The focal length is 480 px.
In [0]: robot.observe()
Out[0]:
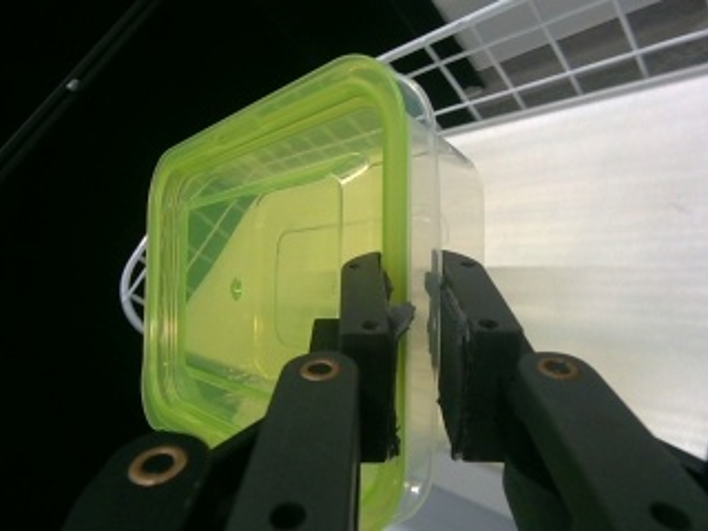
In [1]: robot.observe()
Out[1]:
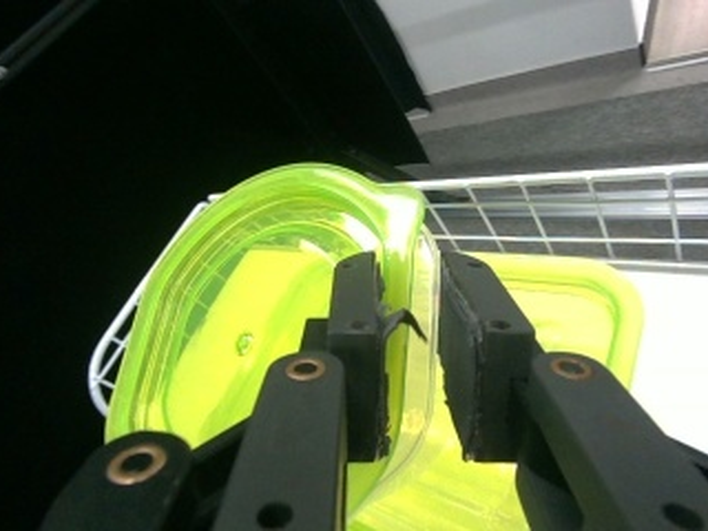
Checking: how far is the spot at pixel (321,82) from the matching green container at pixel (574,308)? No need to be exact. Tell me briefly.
Best guess: 1394 millimetres.

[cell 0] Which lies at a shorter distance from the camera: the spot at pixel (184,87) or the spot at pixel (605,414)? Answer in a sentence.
I'd say the spot at pixel (605,414).

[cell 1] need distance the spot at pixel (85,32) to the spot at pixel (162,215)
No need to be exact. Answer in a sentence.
It's about 422 millimetres.

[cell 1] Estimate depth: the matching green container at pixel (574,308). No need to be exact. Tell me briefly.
155 millimetres or so.

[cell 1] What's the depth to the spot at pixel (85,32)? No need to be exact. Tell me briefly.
Maybe 1029 millimetres.

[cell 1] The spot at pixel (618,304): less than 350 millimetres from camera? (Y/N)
Y

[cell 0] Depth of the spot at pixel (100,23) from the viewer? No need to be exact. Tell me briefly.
Approximately 1068 millimetres.

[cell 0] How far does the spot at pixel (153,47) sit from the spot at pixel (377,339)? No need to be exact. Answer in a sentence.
They're about 1268 millimetres apart.

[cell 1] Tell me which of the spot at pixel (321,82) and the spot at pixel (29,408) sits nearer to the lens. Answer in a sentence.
The spot at pixel (29,408) is closer to the camera.

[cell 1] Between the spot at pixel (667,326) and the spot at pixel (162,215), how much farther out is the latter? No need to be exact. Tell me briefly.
1022 millimetres.

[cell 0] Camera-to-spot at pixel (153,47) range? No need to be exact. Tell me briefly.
Somewhere near 1134 millimetres.

